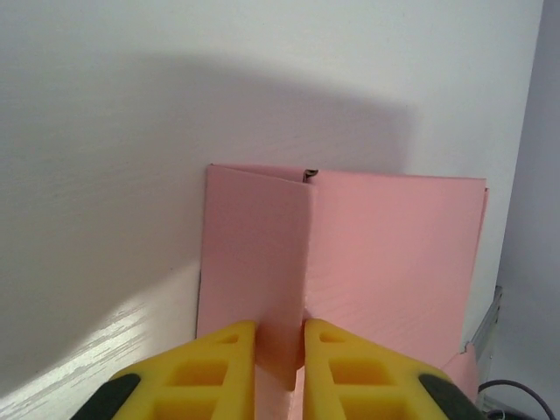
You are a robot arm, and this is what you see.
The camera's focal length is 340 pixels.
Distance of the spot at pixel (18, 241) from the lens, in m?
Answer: It's 0.074 m away.
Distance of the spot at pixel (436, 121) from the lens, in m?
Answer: It's 0.255 m away.
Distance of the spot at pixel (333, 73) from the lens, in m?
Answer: It's 0.148 m away.
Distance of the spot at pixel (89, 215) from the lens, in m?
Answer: It's 0.084 m away.
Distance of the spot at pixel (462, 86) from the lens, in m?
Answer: It's 0.287 m away.
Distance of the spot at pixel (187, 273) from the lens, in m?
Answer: It's 0.109 m away.
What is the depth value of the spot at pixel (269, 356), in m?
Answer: About 0.093 m from the camera.
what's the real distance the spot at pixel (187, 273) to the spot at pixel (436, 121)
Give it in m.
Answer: Around 0.224 m, point to point.
